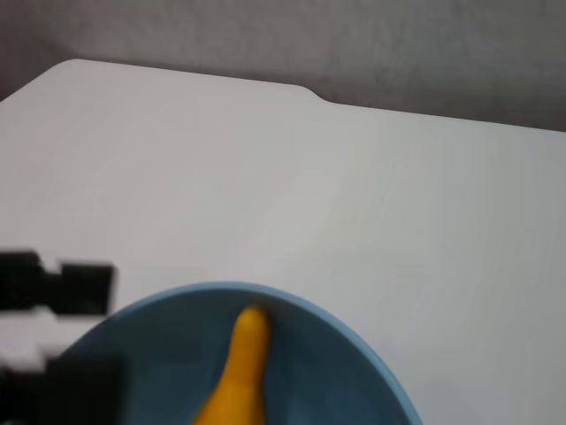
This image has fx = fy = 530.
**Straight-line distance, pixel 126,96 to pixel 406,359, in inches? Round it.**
about 19 in

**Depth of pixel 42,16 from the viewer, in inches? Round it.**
about 29 in

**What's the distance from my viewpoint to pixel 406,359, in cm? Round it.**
about 32 cm

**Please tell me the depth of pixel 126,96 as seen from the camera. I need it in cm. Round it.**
about 66 cm

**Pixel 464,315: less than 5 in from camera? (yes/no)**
no

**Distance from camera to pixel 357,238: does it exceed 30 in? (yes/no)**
no

